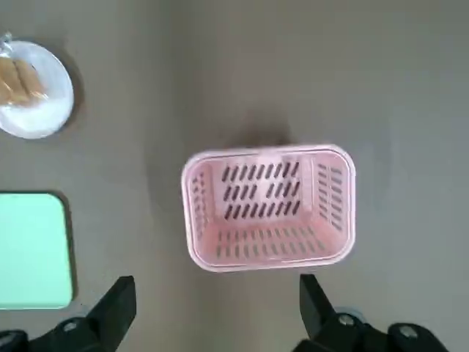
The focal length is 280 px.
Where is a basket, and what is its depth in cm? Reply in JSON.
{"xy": [267, 205], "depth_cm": 61.0}
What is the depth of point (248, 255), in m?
0.494
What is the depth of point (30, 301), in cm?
64.2
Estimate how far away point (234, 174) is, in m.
0.600
